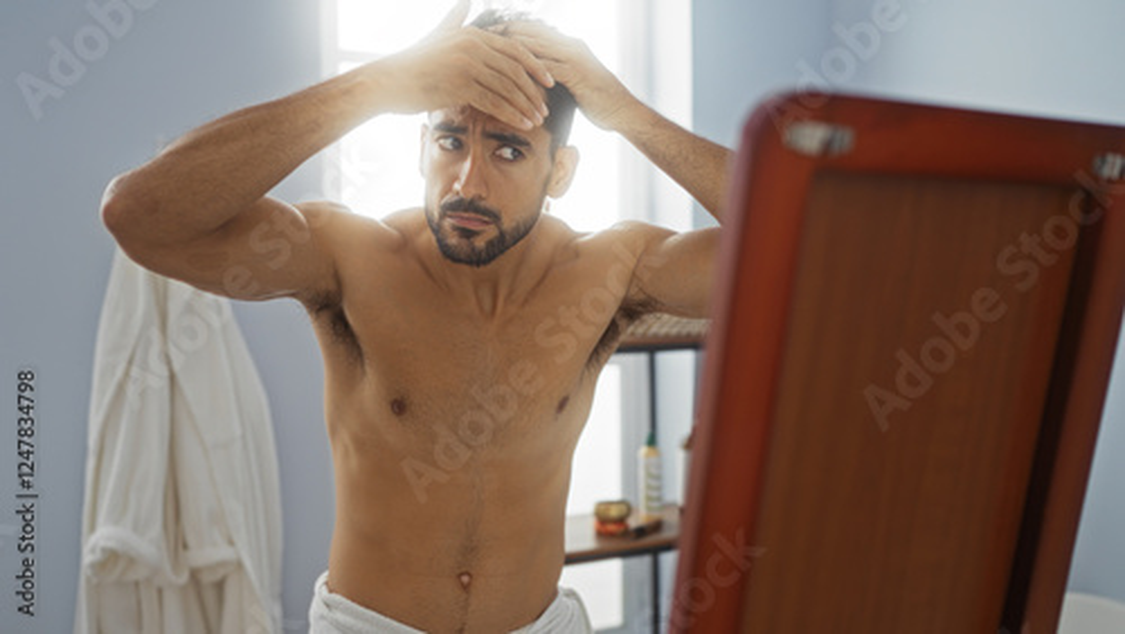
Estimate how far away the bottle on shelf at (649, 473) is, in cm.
219.1
